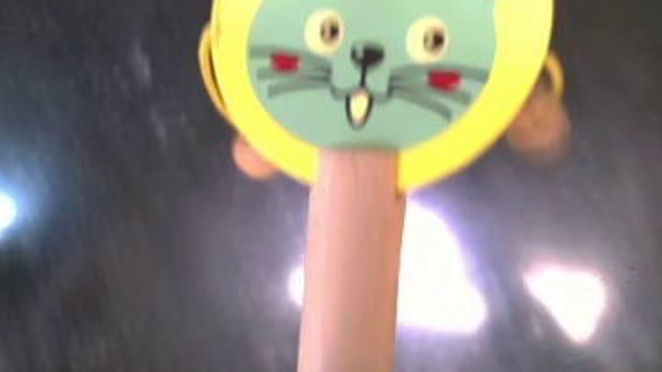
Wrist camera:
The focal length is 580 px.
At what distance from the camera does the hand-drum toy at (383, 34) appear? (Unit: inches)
That's 3.6 in.
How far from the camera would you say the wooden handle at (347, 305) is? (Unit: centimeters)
Somewhere near 8.8 cm.
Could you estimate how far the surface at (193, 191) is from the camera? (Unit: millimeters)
231 mm.
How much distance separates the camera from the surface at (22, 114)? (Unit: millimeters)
233 mm from the camera.
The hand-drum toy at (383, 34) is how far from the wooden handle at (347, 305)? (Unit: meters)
About 0.041 m apart.
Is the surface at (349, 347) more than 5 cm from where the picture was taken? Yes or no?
Yes
